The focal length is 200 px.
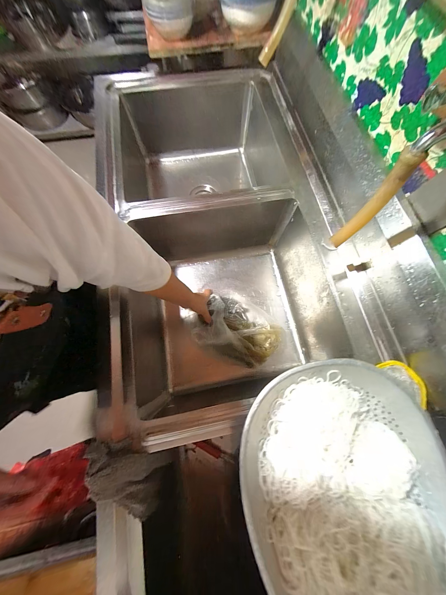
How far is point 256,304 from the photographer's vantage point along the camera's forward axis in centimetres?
66.5

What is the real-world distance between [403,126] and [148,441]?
2.433 ft

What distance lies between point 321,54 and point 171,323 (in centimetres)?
99.2

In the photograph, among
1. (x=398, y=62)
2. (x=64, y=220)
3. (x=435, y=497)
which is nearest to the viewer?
(x=64, y=220)

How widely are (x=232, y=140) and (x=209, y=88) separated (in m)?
0.214

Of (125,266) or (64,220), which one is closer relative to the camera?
(64,220)

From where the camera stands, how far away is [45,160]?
0.164 metres

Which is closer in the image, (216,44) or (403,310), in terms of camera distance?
(403,310)

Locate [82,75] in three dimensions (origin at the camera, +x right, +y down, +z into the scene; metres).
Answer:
(-0.873, -1.380, 1.225)

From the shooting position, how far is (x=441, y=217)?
0.331 metres

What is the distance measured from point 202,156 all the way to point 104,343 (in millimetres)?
832

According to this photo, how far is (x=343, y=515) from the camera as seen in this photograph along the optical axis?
0.953 ft

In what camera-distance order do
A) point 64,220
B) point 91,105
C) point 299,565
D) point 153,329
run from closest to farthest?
point 64,220 → point 299,565 → point 153,329 → point 91,105

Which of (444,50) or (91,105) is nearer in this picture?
(444,50)

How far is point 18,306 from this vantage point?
18.0 centimetres

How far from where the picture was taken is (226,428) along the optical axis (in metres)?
0.360

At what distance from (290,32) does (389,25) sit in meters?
0.420

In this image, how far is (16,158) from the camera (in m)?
0.140

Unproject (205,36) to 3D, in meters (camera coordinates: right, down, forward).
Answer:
(-0.054, -0.831, 0.628)

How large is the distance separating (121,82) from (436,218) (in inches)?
38.03

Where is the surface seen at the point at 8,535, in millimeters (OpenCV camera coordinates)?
(-551, 611, 507)

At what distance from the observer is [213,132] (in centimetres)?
85.2

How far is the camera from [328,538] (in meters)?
0.275
